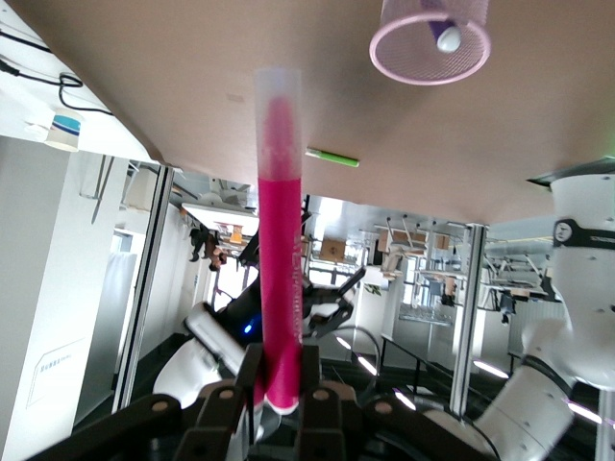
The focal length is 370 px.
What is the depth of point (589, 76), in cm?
42.7
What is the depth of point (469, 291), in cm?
147.3
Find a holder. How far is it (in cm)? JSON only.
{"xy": [404, 60], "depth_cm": 31.3}
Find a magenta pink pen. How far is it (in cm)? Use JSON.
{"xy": [279, 240], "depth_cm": 12.7}
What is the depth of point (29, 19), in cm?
50.1
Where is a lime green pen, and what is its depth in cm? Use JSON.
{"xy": [332, 157], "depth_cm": 85.8}
